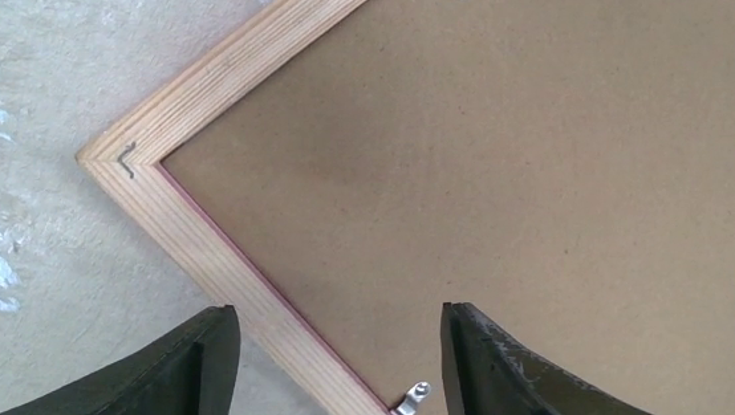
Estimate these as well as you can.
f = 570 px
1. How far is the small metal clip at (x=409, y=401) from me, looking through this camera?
22.8 centimeters
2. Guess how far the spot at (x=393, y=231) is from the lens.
20.9 centimeters
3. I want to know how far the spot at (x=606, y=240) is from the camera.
23.6 centimeters
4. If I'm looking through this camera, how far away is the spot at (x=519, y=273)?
23.0 centimeters
